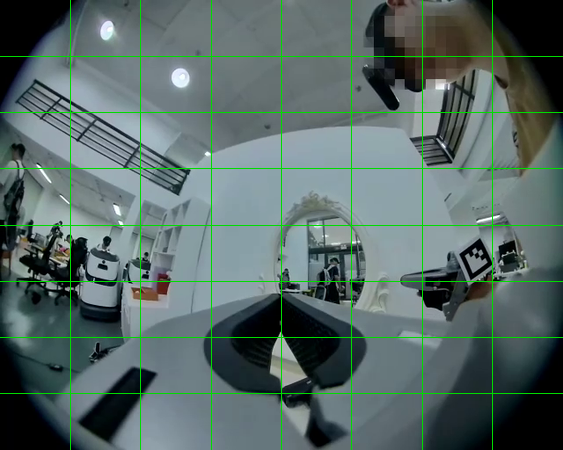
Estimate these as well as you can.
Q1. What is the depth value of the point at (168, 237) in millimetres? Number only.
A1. 1474

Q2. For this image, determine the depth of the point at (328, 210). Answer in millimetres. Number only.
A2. 653

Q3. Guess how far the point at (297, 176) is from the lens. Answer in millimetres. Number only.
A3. 933

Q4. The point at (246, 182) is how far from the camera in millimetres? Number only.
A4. 1263

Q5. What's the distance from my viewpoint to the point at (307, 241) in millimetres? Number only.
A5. 724

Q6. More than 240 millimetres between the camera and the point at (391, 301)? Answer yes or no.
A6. yes

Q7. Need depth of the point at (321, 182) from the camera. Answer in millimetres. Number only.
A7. 808

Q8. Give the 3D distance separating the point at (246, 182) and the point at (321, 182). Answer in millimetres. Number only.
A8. 764

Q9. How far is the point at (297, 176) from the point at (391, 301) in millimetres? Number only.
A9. 923

